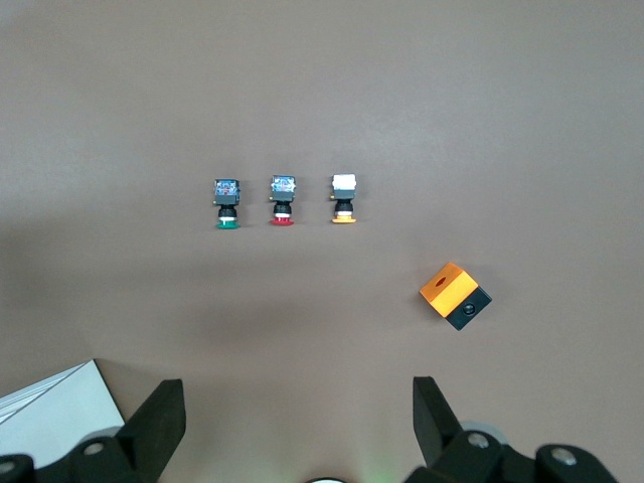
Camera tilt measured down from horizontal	82°
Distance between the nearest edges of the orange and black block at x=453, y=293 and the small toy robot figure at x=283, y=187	23.7 centimetres
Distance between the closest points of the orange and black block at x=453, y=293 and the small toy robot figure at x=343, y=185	15.6 centimetres
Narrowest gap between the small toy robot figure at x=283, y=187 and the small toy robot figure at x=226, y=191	4.9 centimetres
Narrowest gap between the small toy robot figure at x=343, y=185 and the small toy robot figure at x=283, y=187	5.8 centimetres
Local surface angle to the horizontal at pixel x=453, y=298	5°
